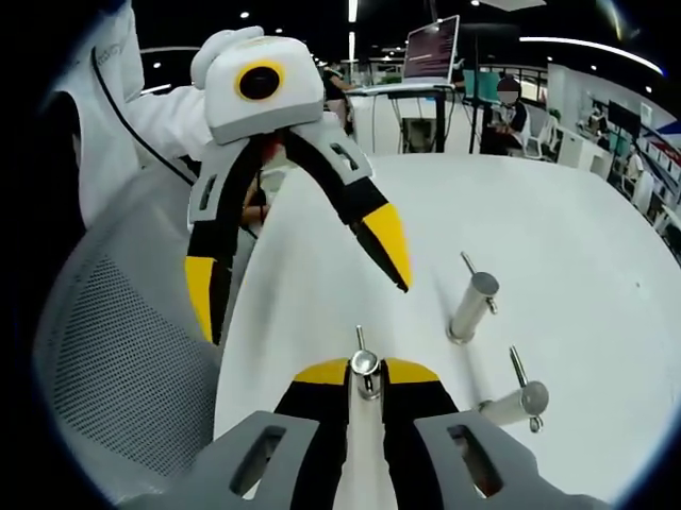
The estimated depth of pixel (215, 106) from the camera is 8.9 cm.
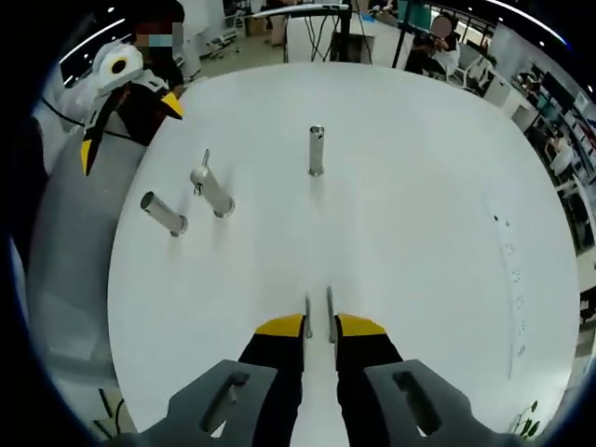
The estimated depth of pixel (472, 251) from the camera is 17.7 cm.
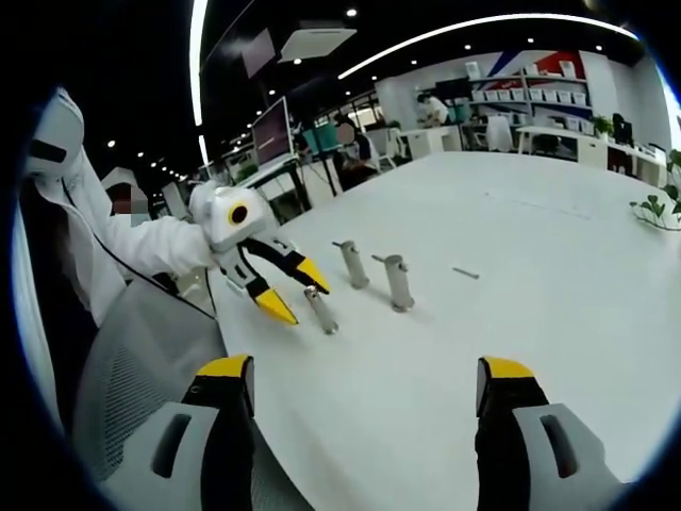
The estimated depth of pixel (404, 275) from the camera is 22.5 cm.
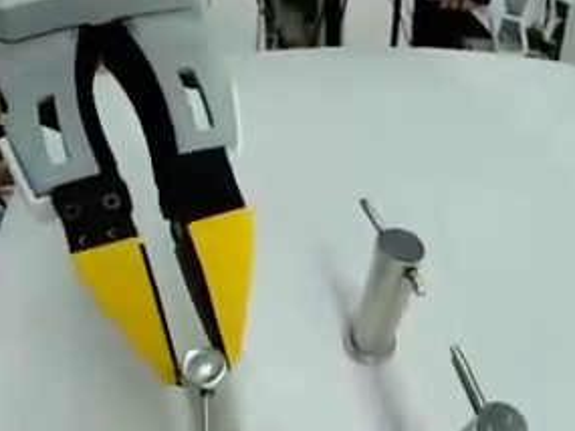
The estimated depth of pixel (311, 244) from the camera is 25.1 cm.
